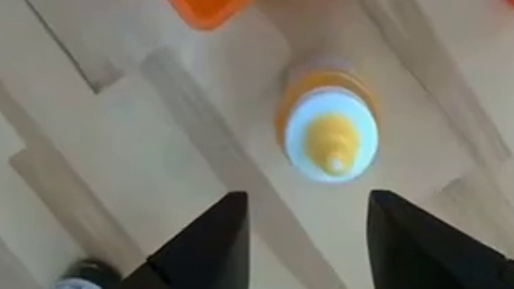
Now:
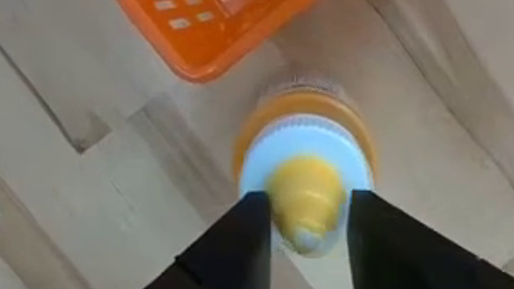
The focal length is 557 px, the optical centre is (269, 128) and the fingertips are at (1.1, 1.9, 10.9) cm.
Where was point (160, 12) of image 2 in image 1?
out of view
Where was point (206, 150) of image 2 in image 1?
[204, 93]
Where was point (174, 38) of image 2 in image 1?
out of view
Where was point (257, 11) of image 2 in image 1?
out of view
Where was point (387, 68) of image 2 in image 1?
[352, 27]
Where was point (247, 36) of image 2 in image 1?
out of view
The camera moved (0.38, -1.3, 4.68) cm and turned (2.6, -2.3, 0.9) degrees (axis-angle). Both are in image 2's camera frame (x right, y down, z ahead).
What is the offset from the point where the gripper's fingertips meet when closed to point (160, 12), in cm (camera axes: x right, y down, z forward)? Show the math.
Same point in image 1: out of view, so can't triangulate
Estimated depth: about 15.7 cm
Right of the camera = (x - centre x) * depth / focal length = (160 - 269) * 15.7 / 557 = -3.1 cm
Down from the camera = (y - centre y) * depth / focal length = (12 - 128) * 15.7 / 557 = -3.3 cm
Offset = (right, down, depth) - fingertips = (-3.1, -3.3, 15.7) - (1.1, 1.9, 10.9) = (-4.2, -5.2, 4.8) cm
Between the fingers? no
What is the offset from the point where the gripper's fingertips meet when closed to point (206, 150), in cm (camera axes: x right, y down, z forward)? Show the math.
Same point in image 1: (204, 93)
Lens distortion: small
Corrected for the turn = (204, 93) rotated by (-2.6, 2.3, -0.9) degrees = (226, 119)
Disparity in y = 119 - 150 = -31 px
Pixels from centre = 119 - 128 = -9 px
Depth = (focal length * move down - pixels from centre * move ahead) / disparity = (557 * (-1.3) - (-9) * 4.68) / (-31) = (-724.1 - (-42.12)) / (-31) = -681.98 / (-31) = 22.0 cm
Right of the camera = (x - centre x) * depth / focal length = (206 - 269) * 22.0 / 557 = -2.5 cm
Down from the camera = (y - centre y) * depth / focal length = (150 - 128) * 22.0 / 557 = 0.9 cm
Offset = (right, down, depth) - fingertips = (-2.5, 0.9, 22.0) - (1.1, 1.9, 10.9) = (-3.6, -1.0, 11.1) cm
Between the fingers? no
